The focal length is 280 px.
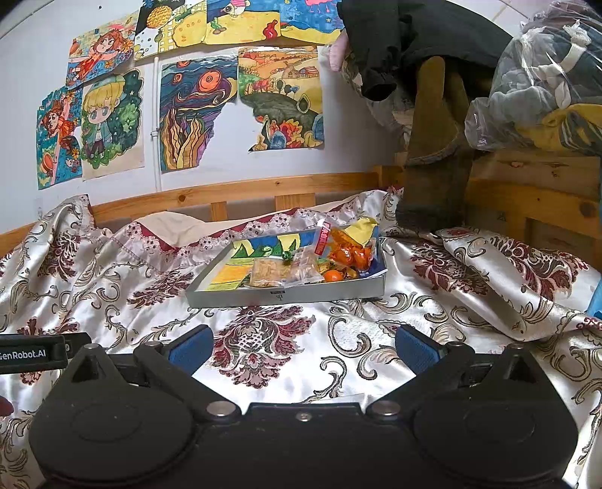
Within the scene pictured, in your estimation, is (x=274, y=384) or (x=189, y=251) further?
(x=189, y=251)

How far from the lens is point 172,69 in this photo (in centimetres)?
68.3

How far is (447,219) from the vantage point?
1.581 feet

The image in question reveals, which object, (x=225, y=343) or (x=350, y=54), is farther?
(x=350, y=54)

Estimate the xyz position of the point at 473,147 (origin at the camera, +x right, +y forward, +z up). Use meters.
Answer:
(0.250, 0.337, 0.166)

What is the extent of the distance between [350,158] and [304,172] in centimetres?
16.1

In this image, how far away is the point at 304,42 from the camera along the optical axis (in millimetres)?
730

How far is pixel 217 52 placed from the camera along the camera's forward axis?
695mm

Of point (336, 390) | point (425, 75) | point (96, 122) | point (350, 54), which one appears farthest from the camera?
point (96, 122)

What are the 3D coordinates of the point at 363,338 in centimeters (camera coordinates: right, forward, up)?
(7.3, 33.9, -9.9)

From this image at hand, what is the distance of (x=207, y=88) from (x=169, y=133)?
7.36 inches

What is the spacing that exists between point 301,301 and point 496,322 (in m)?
0.293

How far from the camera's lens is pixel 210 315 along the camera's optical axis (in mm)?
462

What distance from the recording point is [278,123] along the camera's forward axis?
806mm

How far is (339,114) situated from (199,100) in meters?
0.451

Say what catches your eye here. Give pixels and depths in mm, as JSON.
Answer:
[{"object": "tray", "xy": [286, 297], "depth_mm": 448}]

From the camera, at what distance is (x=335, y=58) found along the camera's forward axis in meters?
0.573

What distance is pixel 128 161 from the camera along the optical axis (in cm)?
74.4
